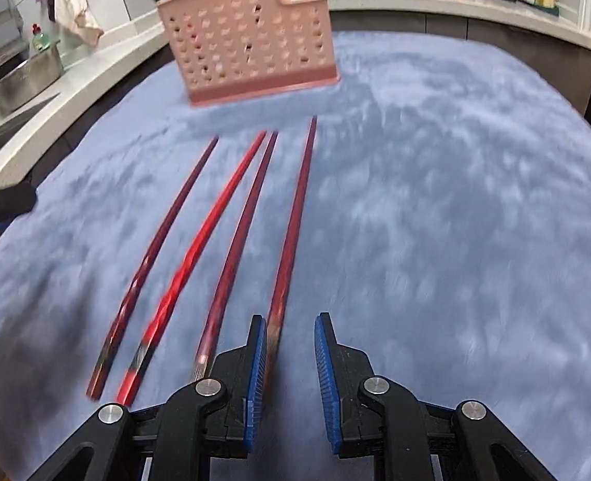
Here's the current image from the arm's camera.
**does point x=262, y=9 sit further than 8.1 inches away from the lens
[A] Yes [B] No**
[A] Yes

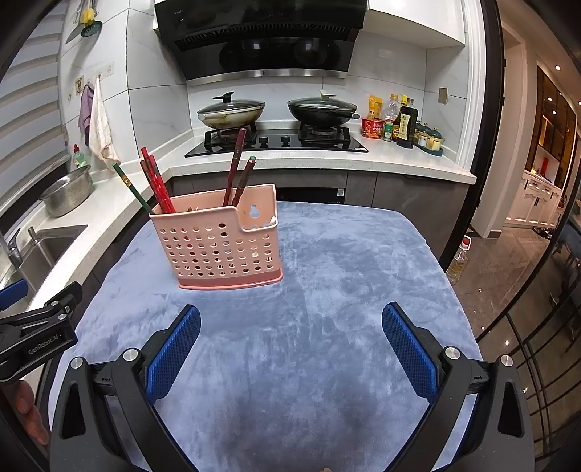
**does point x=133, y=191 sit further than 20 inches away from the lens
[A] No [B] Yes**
[A] No

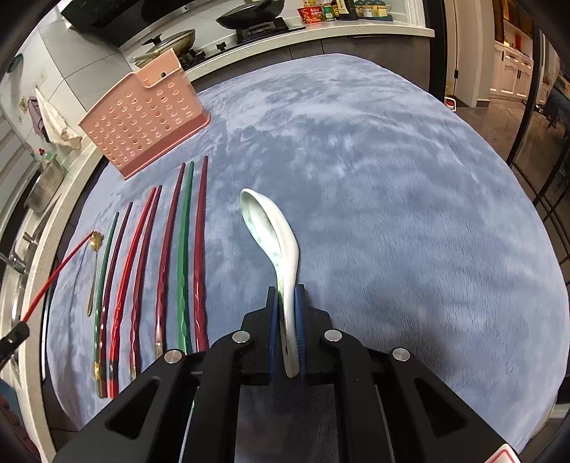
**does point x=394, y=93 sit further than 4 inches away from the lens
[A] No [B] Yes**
[B] Yes

